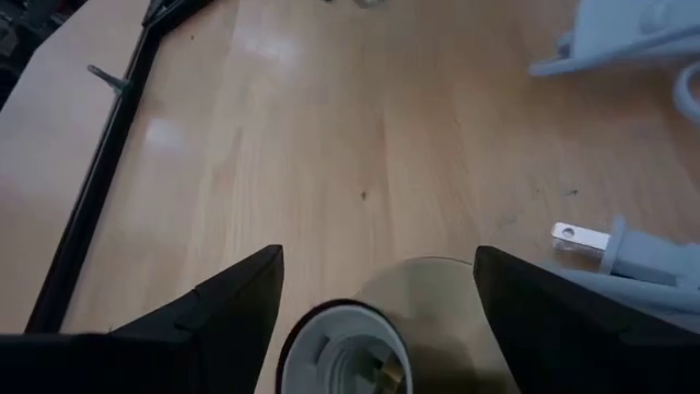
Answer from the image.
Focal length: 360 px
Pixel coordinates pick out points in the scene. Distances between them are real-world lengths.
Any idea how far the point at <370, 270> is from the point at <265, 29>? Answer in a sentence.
The direct distance between the point at <370, 270> and the point at <265, 29> works out to 27.8 cm.
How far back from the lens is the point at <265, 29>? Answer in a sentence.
The point at <265, 29> lies at roughly 34.5 cm from the camera.
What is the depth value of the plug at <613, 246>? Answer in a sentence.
The estimated depth of the plug at <613, 246> from the camera is 12.8 cm.
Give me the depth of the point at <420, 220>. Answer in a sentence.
The point at <420, 220> has a depth from the camera of 17.5 cm.
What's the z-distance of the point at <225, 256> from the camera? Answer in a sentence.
The camera is separated from the point at <225, 256> by 24.3 cm.
